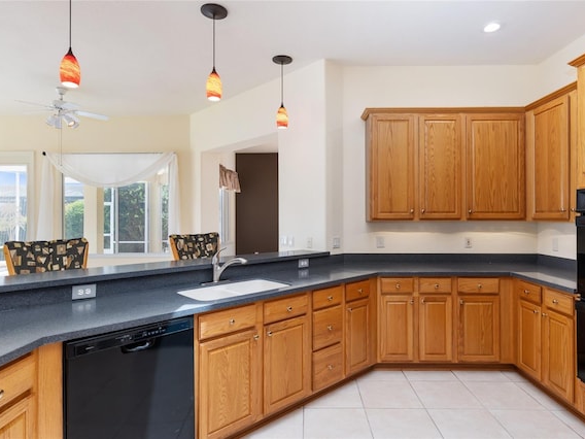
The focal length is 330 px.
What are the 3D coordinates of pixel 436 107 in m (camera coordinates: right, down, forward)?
(1.43, -1.11, 3.21)

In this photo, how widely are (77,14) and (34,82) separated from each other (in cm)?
194

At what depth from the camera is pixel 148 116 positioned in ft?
17.2

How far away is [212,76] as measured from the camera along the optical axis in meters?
2.15

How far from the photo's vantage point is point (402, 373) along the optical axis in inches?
113

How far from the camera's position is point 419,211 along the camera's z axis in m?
3.14

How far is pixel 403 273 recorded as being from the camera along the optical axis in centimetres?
286

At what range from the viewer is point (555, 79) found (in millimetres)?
3031

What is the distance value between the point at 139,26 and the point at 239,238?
15.3ft

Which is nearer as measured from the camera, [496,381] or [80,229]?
[496,381]

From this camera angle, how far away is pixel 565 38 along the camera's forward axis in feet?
9.17

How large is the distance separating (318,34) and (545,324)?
2.92m

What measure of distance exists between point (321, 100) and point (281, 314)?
85.7 inches

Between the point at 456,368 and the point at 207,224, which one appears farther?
the point at 207,224

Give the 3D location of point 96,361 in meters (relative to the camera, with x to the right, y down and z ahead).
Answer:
(-0.86, 0.63, 1.48)

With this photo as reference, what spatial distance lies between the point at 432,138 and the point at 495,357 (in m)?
2.04

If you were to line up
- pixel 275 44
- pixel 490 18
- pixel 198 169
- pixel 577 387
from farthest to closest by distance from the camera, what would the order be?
pixel 198 169
pixel 275 44
pixel 490 18
pixel 577 387

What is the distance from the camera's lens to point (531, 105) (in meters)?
2.95

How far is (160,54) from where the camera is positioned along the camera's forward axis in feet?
10.5

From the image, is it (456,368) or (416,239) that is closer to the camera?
(456,368)

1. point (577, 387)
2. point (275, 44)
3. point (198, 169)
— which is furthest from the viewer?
point (198, 169)

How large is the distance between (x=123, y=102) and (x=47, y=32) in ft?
5.83

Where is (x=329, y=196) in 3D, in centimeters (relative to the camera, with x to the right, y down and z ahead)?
(37, -23, 330)
